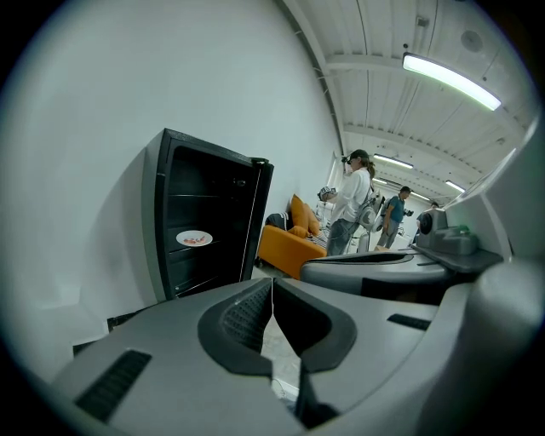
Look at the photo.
The point at x=278, y=258 has a depth from the camera of 138 cm.
Of the point at x=192, y=211 and the point at x=358, y=128, the camera is farther from the point at x=358, y=128.
The vector from the point at x=358, y=128 to the point at x=278, y=258 has a length of 371 cm.
The actual distance between the point at x=259, y=130 and the point at x=255, y=141 is close to 10 cm.
The depth of the point at x=178, y=179 is 53 cm.
